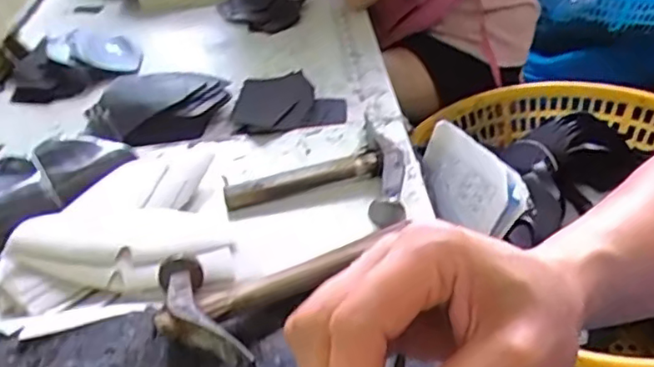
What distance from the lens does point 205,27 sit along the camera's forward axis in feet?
2.908

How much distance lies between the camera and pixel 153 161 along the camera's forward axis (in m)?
0.582

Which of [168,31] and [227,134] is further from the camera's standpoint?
[168,31]

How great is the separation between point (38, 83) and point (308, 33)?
1.217ft

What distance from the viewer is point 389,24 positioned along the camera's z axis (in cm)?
106.2

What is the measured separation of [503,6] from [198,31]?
524 millimetres

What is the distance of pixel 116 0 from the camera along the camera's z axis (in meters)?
0.983

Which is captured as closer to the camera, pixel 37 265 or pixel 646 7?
pixel 37 265

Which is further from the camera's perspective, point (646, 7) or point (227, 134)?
point (646, 7)

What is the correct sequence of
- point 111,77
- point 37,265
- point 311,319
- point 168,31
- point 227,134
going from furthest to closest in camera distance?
point 168,31, point 111,77, point 227,134, point 37,265, point 311,319

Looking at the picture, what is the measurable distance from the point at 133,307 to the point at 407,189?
0.823 ft

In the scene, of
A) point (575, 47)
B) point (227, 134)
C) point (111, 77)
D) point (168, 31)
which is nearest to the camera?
point (227, 134)

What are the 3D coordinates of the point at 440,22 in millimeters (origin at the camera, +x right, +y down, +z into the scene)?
(199, -283, 1063)

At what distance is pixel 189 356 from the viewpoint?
39.4cm

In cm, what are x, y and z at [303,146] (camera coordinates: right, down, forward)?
(-2.4, -3.7, 60.5)

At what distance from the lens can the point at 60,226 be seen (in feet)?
1.556

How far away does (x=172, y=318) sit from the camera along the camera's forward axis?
0.378m

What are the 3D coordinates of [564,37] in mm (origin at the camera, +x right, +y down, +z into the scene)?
(648, -398, 1659)

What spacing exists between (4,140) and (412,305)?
0.681 metres

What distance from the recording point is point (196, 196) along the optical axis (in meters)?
0.546

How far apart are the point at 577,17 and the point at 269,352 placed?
158.2 cm

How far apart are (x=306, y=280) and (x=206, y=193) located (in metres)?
0.184

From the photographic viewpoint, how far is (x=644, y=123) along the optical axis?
0.963 metres
